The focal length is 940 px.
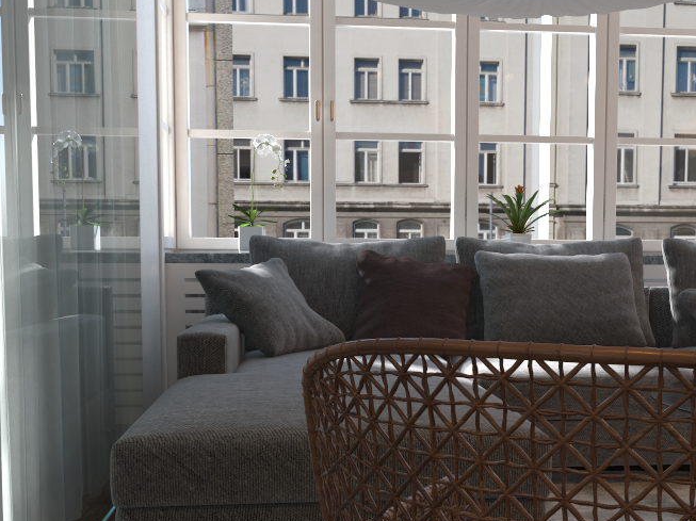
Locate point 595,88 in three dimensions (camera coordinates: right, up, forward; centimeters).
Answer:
(120, 83, 459)

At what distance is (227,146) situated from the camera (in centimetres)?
6111

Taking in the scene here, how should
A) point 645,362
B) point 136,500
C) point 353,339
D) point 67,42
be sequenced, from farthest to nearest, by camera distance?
point 353,339 > point 67,42 > point 136,500 > point 645,362

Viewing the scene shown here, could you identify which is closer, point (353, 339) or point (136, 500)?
point (136, 500)

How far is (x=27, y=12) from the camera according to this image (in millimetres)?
2153

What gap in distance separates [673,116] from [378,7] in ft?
63.5

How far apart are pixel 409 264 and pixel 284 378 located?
1216 mm

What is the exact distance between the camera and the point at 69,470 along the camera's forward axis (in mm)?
2429

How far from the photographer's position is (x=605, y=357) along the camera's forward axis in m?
0.80

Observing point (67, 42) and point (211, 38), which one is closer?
point (67, 42)

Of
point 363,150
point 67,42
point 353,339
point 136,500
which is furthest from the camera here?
point 363,150

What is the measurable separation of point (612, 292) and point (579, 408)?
0.86 m

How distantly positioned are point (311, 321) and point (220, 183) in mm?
58424

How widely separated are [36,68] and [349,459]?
1543 mm

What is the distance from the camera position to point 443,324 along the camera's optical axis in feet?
12.0

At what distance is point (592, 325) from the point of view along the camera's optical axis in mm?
3692

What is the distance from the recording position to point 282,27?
61110 millimetres

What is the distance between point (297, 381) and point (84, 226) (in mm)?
725

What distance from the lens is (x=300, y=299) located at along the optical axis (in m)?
3.64

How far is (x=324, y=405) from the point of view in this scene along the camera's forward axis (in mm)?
1024

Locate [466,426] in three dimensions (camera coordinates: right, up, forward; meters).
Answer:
(0.27, -0.37, 2.09)

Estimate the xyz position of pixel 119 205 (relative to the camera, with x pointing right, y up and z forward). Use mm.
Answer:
(-746, 178, 3171)

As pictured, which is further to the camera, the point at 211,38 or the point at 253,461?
the point at 211,38
